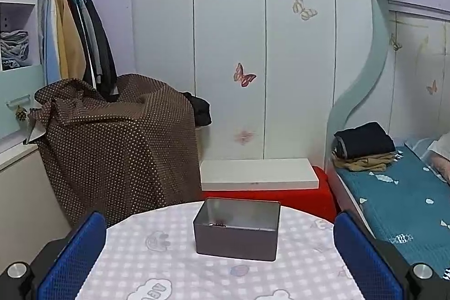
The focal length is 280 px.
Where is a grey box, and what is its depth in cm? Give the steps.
Position in the image: (241, 230)
Opposite edges: (193, 225), (277, 231)
Size in pixels = sqrt((277 - 193)^2 + (231 - 225)^2) = 84 px
True size: about 13.8 cm
Distance from the camera = focal length * true size / size in pixels = 280 * 13.8 / 84 = 46.0 cm
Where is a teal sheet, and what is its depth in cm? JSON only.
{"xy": [408, 209], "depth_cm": 94.4}
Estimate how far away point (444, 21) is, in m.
1.259
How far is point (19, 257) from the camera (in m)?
0.735
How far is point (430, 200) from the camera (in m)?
0.971
